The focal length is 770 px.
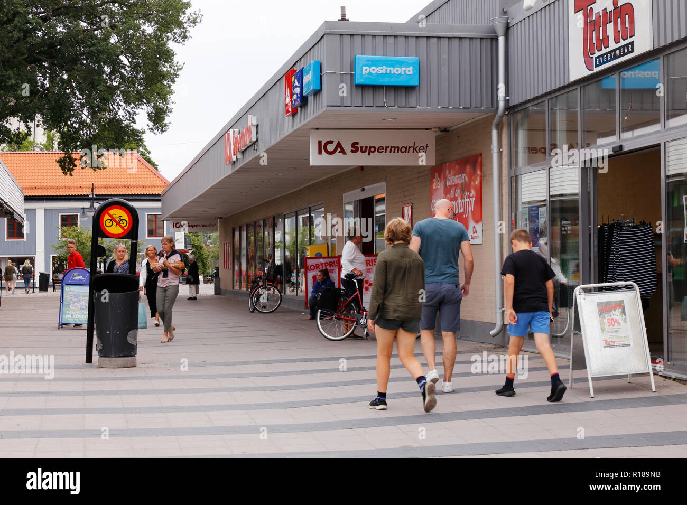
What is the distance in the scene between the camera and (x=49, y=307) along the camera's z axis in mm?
24641

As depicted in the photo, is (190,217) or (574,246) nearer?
(574,246)

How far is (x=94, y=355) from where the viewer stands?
37.0 feet

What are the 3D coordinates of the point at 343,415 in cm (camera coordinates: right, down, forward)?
(0, 145, 681)

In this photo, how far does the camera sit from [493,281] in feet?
38.0

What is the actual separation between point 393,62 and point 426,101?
28.9 inches

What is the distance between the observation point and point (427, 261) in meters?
7.64

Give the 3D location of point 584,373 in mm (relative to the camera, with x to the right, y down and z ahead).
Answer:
(2725, 1373, 8719)

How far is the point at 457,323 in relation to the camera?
298 inches

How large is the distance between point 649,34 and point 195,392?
612 centimetres

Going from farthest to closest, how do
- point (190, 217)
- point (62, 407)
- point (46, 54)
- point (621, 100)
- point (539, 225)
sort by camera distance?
point (190, 217) → point (46, 54) → point (539, 225) → point (621, 100) → point (62, 407)

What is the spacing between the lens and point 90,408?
725cm

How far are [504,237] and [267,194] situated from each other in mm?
12996

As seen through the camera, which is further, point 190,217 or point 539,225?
point 190,217

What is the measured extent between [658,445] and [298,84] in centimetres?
813

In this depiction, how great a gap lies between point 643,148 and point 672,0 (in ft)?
5.29

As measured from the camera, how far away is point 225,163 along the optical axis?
18.3 metres

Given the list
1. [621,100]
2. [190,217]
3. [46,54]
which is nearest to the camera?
[621,100]

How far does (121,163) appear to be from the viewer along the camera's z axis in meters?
53.4

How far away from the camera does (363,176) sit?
1681 cm

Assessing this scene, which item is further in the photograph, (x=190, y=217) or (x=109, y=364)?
(x=190, y=217)

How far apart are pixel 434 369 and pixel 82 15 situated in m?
19.9
